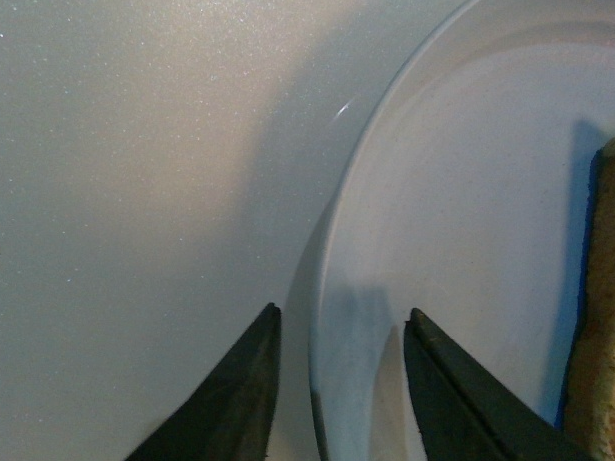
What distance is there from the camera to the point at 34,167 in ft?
0.322

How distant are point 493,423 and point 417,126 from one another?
0.248ft

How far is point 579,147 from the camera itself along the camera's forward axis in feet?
0.404

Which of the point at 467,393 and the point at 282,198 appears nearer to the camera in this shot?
the point at 467,393

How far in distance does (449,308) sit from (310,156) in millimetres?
58

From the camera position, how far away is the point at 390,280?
107mm

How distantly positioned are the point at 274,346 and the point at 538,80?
10.9 cm

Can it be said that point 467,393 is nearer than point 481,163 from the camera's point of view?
Yes

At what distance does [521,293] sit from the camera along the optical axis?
117 millimetres

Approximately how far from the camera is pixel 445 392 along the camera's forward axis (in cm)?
7.6

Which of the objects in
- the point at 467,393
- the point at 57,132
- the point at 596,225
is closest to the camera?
the point at 467,393

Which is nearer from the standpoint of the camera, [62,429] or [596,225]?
[62,429]

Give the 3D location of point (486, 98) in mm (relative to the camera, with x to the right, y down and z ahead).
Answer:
(51, -38, 115)

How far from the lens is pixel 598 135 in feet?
0.410

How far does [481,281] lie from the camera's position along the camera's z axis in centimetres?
11.4

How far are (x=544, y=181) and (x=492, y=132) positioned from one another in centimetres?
2.3

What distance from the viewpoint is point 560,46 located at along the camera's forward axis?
0.120 m

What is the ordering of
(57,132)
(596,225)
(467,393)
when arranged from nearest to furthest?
1. (467,393)
2. (57,132)
3. (596,225)

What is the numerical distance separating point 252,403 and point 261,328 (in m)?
0.019

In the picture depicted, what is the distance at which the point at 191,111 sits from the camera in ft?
0.349

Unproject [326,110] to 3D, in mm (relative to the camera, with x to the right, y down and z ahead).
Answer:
(5, -34, 113)

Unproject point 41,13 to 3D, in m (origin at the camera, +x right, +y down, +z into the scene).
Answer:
(-0.066, -0.054, 0.098)

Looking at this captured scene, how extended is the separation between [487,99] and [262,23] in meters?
0.067
